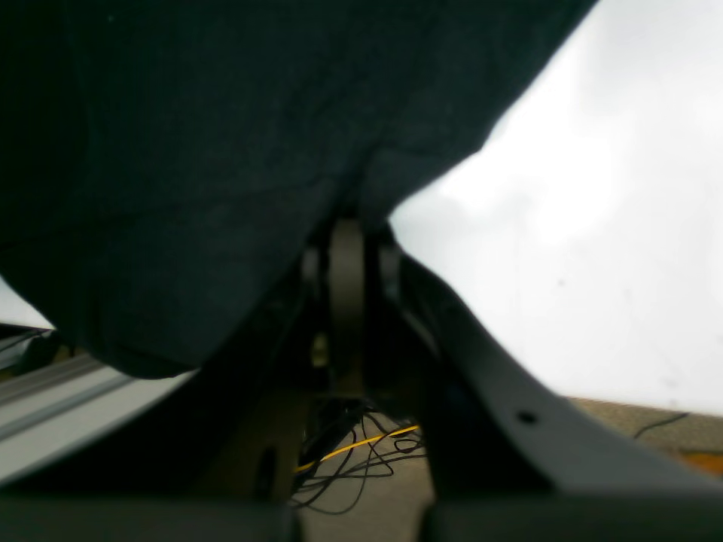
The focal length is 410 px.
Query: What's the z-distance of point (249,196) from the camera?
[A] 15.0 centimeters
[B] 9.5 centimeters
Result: A
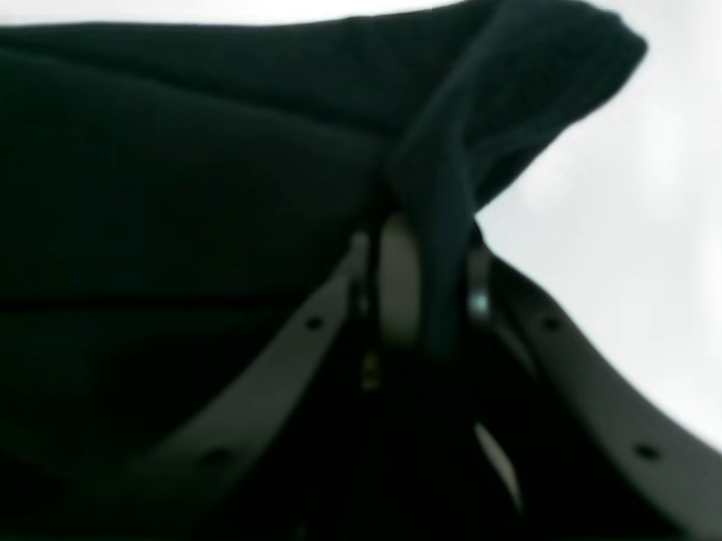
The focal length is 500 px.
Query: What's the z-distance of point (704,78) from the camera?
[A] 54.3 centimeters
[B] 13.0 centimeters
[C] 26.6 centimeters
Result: B
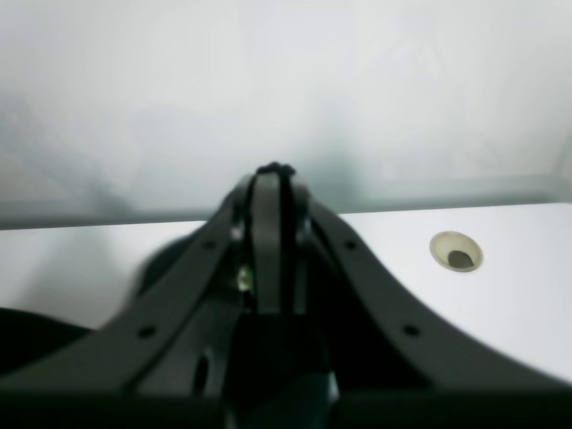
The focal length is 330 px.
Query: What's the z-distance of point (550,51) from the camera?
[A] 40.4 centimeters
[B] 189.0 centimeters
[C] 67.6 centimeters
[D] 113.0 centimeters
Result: A
